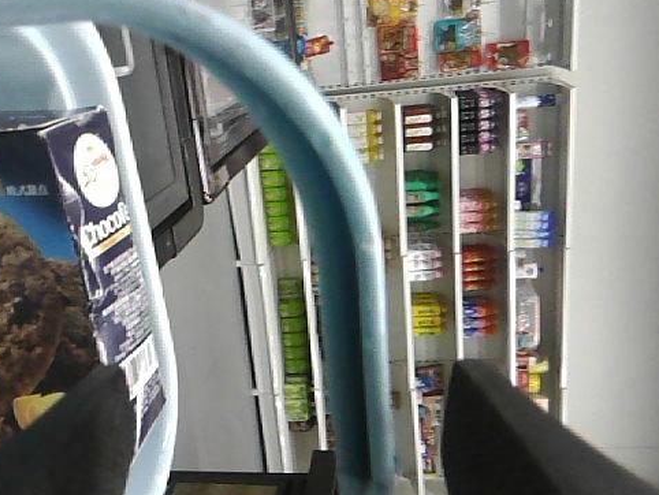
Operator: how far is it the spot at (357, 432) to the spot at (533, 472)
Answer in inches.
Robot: 1.2in
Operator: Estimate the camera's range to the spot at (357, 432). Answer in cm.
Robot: 11.0cm
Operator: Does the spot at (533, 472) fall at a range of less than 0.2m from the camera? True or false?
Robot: True
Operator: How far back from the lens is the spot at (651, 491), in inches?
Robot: 3.2in
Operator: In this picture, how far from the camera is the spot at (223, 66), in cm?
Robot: 9.6cm
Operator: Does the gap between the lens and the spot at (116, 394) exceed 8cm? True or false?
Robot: True
